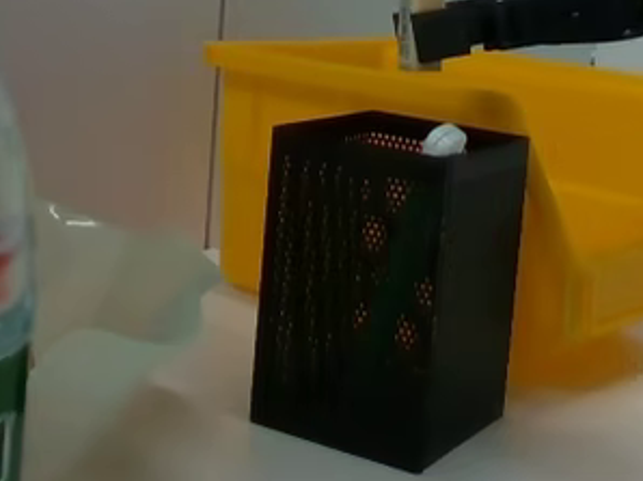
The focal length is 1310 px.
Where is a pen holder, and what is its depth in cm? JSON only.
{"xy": [391, 240], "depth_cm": 45.3}
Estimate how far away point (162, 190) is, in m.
0.69
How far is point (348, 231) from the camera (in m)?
0.46
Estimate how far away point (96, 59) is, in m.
0.64
